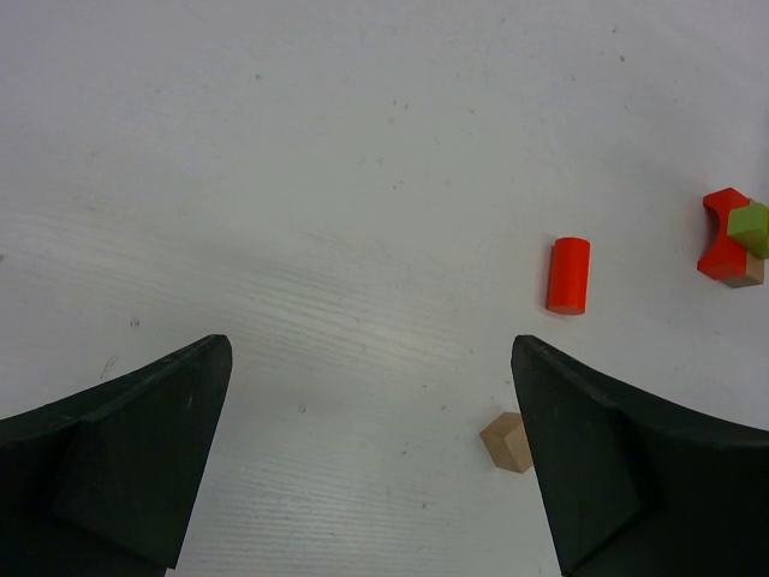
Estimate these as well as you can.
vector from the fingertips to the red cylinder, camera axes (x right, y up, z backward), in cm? (13.2, 4.4, -17.6)
